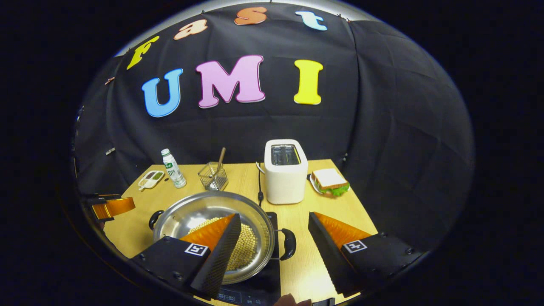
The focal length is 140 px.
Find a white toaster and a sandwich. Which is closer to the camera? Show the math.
White toaster: at (285, 172), depth ≈ 34.9 cm
Sandwich: at (329, 180), depth ≈ 43.5 cm
Comparison: 34.9 < 43.5
Closer: white toaster
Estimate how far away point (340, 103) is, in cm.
70.6
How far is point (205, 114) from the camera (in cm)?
67.1
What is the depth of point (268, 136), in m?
0.772
